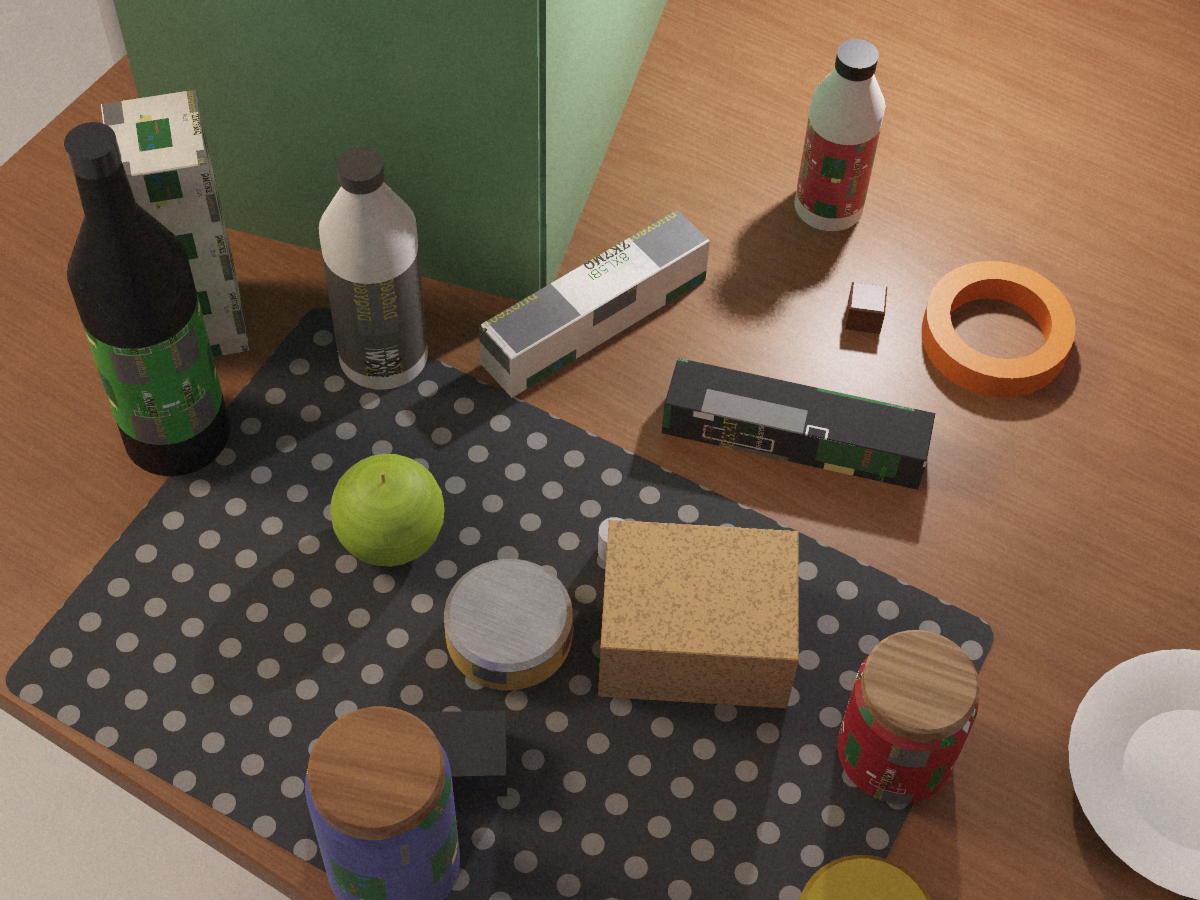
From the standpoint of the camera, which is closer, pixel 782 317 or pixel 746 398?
pixel 746 398

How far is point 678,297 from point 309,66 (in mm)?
333

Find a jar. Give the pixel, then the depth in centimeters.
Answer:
(383, 807), 100.5 centimeters

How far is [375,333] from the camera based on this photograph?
1287 mm

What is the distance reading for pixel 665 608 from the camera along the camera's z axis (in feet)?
3.827

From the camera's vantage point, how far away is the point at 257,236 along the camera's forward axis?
4.667 ft

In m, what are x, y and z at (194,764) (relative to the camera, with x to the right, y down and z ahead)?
(-0.261, 0.202, 1.174)

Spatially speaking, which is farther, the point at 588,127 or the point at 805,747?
the point at 588,127

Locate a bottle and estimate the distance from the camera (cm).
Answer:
(142,317), 114.9 cm

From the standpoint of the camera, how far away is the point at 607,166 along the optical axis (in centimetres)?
147.2

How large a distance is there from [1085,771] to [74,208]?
866mm

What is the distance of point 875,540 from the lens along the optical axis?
128.1cm

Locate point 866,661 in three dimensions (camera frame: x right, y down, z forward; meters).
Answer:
(0.162, 0.129, 1.111)

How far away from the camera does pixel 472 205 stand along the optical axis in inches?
51.86

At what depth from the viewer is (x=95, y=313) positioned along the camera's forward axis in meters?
1.147

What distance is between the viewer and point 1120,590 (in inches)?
49.74

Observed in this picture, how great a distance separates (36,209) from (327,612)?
440mm

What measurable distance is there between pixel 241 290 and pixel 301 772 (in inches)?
15.89

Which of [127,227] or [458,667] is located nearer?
[127,227]
